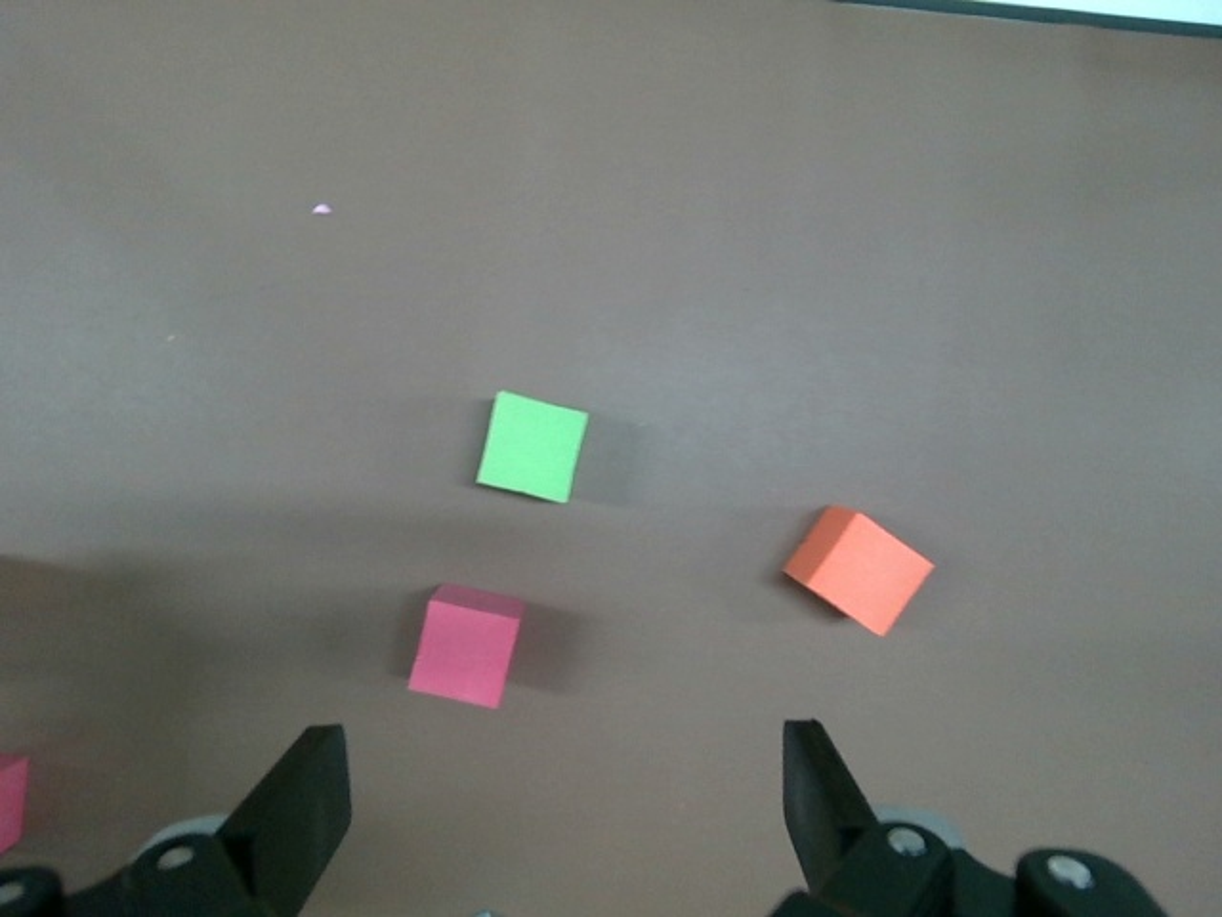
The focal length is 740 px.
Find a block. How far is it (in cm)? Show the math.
Position in the image: (850, 562)
Edges: (810, 533), (908, 603)
Span in pixels = sqrt((908 - 810)**2 + (603 - 533)**2) = 120 px
Physical span ~ 7.9 cm
Depth = focal length * physical span / span in pixels = 740 * 7.9 / 120 = 48.7 cm
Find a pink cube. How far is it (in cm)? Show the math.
Position in the image: (464, 654)
Edges: (422, 633), (509, 655)
Span in pixels = sqrt((509 - 422)**2 + (655 - 633)**2) = 90 px
Physical span ~ 5.7 cm
Depth = focal length * physical span / span in pixels = 740 * 5.7 / 90 = 46.9 cm
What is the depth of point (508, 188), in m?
0.52
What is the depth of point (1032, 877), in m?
0.10
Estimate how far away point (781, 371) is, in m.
0.53
